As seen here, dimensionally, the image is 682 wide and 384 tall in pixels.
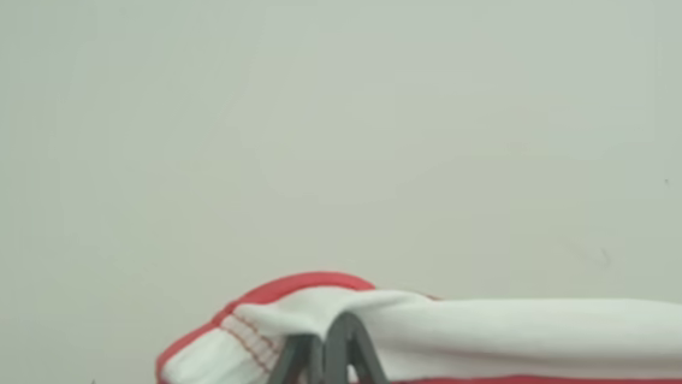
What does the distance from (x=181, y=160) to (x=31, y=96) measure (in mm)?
98

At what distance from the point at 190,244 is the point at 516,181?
28.3cm

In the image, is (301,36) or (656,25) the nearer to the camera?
(301,36)

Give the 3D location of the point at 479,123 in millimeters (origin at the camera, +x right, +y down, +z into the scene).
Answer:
(112, -55, 499)

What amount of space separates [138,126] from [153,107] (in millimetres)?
16

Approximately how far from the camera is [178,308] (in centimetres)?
40.3

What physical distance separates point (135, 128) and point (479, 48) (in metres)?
0.28

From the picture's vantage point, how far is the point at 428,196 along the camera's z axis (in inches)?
19.10

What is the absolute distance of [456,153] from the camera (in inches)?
19.44

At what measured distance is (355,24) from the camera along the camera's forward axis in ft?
1.49

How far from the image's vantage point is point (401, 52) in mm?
469

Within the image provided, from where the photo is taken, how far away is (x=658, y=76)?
56.4cm

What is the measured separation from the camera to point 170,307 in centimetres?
39.9

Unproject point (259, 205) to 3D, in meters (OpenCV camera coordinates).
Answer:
(-0.060, 0.010, 0.426)

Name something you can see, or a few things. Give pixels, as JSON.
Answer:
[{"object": "waistband", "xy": [630, 336]}]

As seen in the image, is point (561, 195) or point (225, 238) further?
point (561, 195)

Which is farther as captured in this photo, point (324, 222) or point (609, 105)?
point (609, 105)

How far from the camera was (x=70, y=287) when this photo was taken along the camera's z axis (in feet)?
1.22
